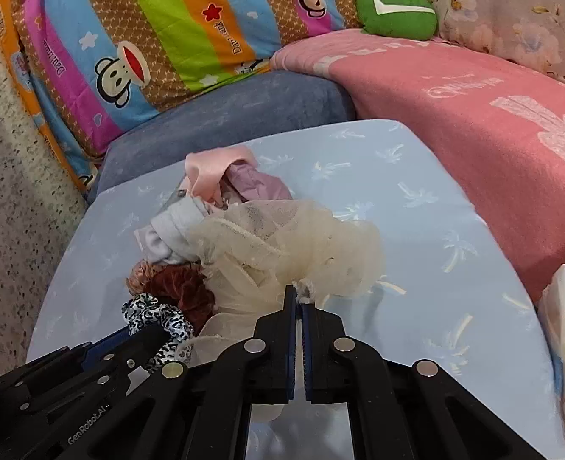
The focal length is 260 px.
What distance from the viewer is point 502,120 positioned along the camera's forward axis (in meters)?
0.27

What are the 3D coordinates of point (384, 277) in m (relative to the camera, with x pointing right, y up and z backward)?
(0.089, -0.042, -0.215)

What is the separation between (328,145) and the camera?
0.38 m

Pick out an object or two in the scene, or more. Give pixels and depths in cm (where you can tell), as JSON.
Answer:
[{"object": "striped cartoon pillow", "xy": [150, 22]}, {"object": "grey-blue cushion", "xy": [235, 115], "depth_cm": 60.8}, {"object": "green cushion", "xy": [394, 5]}, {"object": "leopard ribbon", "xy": [154, 315], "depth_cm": 15.6}, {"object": "cream tulle", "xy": [281, 243], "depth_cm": 15.5}, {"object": "pink blanket", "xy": [489, 115], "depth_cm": 28.0}]

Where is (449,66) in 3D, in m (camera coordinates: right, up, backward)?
(0.410, 0.414, -0.465)

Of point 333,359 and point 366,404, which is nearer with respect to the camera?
point 366,404

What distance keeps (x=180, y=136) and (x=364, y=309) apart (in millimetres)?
569

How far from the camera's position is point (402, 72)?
0.45 m

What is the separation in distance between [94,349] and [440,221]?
0.32 metres

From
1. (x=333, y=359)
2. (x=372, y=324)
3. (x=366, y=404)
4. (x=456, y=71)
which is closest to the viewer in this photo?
(x=366, y=404)

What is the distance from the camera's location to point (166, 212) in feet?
0.65

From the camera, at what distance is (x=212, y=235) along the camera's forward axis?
0.562ft

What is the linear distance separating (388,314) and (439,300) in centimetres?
4.6

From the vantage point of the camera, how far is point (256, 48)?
0.80 metres

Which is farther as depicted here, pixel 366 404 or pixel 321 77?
pixel 321 77

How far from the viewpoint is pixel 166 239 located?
19.1cm

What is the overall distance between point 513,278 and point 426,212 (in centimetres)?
11.9

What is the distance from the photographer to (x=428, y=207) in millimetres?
254
